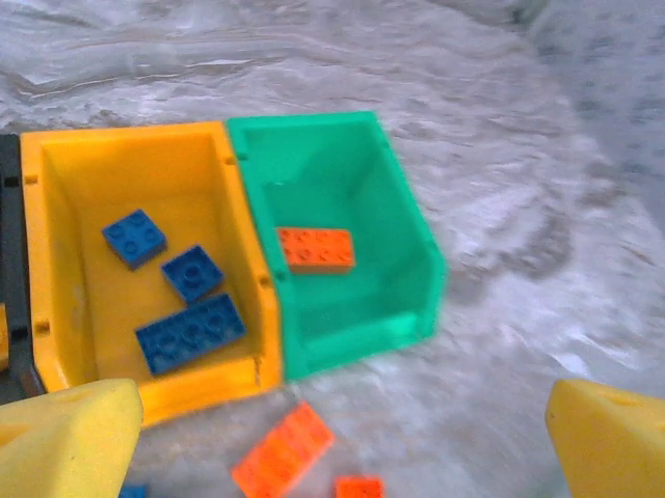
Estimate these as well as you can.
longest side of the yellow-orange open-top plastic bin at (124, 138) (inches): 7
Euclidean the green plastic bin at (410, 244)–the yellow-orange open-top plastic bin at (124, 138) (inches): 8
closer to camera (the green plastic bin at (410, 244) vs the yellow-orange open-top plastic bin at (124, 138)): yellow-orange open-top plastic bin
